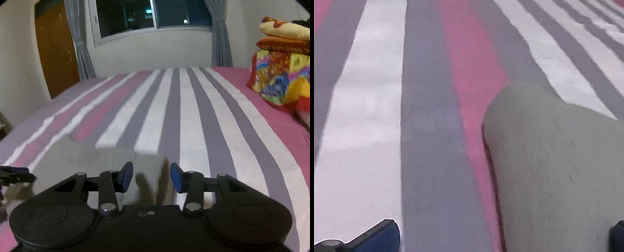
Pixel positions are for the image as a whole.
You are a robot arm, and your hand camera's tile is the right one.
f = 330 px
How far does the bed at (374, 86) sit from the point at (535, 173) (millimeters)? 154 millimeters.
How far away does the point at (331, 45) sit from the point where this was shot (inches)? 12 inches.
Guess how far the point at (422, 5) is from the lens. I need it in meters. 0.44 meters.
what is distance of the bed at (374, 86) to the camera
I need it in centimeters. 26 centimeters.
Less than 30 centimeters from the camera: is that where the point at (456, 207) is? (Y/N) Y.
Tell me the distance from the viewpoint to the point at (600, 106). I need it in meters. 0.31 meters.
